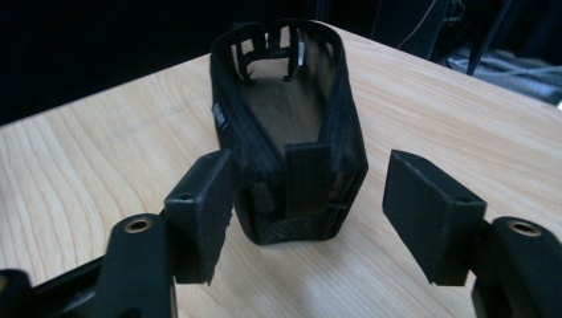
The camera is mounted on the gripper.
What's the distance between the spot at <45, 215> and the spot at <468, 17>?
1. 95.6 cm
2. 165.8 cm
2
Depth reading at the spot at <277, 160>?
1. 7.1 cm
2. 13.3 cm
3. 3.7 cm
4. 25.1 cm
2
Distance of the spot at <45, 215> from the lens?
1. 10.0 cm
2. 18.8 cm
2
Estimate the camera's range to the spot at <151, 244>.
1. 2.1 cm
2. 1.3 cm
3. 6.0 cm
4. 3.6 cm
3
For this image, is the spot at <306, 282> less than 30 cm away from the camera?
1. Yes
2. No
1
